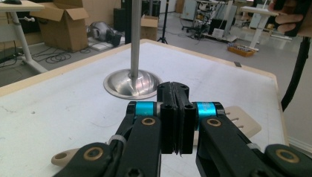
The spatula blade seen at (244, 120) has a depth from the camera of 26.6 centimeters.
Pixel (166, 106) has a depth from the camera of 7.4 centimeters.
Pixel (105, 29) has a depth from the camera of 237.8 centimeters.
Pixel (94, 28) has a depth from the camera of 234.3 centimeters.
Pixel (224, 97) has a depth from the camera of 39.7 centimeters.
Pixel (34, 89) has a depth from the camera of 34.5 centimeters.
